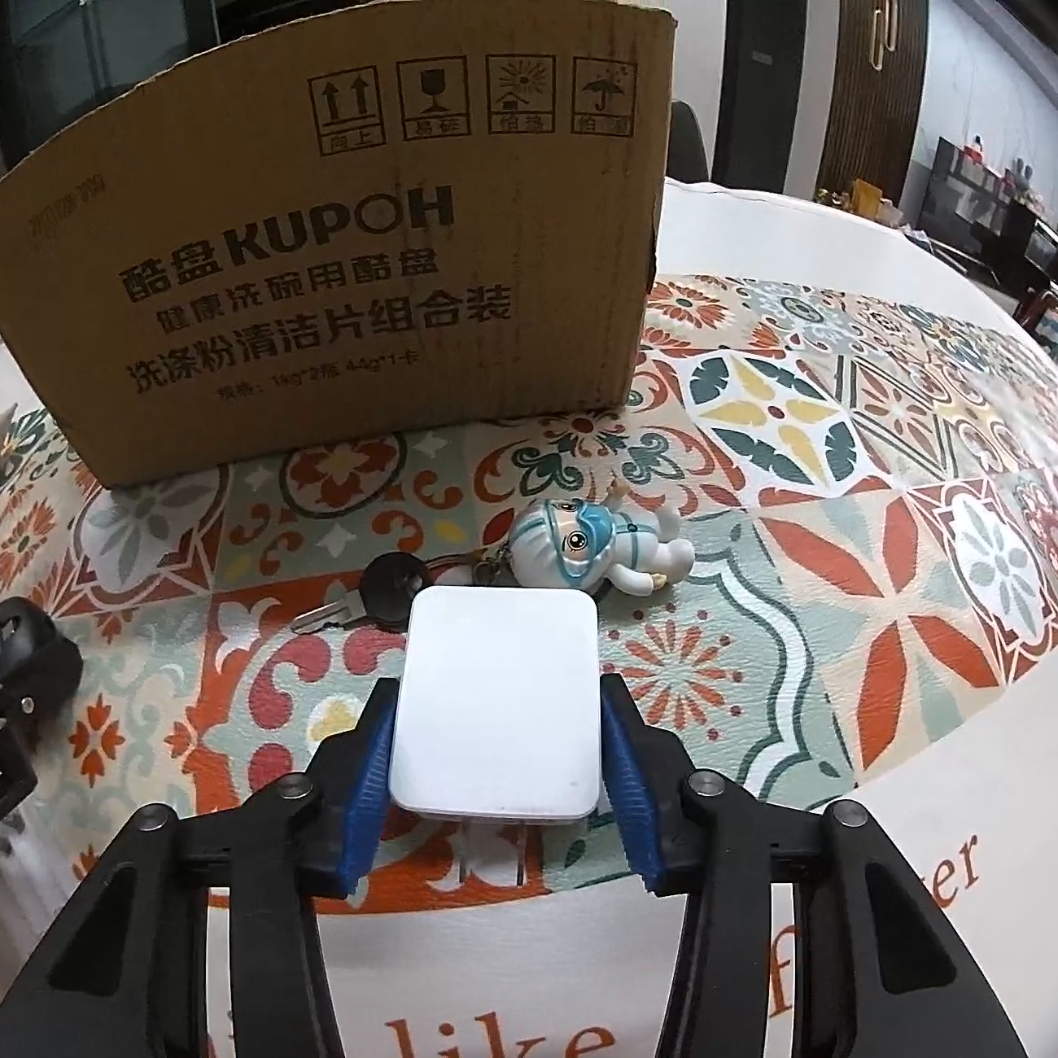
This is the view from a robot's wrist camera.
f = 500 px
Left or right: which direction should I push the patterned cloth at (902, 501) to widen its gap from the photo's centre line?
right
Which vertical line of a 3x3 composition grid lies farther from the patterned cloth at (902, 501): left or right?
left
